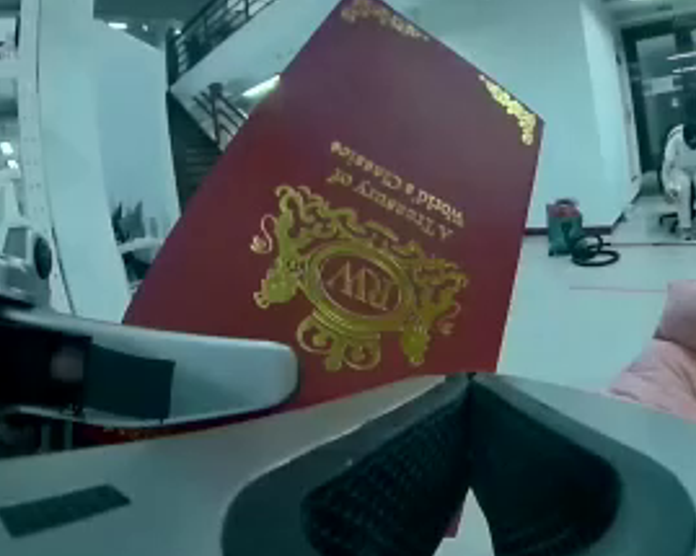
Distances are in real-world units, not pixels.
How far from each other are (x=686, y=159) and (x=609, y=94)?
137.4 cm

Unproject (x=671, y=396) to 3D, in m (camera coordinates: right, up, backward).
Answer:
(0.627, -0.283, -0.623)

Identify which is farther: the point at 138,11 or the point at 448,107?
the point at 138,11

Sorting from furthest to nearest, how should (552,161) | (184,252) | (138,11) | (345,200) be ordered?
(138,11), (552,161), (345,200), (184,252)

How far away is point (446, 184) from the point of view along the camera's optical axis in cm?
20.6

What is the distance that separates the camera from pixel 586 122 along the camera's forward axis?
113.01 inches

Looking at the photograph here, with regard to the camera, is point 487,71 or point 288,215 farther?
point 487,71

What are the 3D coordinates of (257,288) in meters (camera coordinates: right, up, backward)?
(-0.039, -0.005, -0.175)

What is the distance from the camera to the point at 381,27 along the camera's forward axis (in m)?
0.206

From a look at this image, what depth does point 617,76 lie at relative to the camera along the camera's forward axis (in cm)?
335.3

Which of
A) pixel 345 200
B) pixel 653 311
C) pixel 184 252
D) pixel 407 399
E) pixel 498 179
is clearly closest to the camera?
pixel 407 399

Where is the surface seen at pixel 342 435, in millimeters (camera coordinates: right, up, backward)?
(-2, -35, -88)

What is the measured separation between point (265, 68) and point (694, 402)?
6.227m

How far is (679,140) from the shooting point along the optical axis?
2228mm

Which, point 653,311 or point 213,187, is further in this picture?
point 653,311

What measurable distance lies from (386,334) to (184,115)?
692.5cm

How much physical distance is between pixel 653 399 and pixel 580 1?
12.164 ft

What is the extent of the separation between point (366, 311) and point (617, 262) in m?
2.900

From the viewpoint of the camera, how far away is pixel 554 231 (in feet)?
9.491

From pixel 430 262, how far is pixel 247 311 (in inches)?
3.53

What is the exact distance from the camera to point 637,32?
3.490m

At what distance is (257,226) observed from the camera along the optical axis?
18.0 cm

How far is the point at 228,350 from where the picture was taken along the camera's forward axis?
0.467 ft
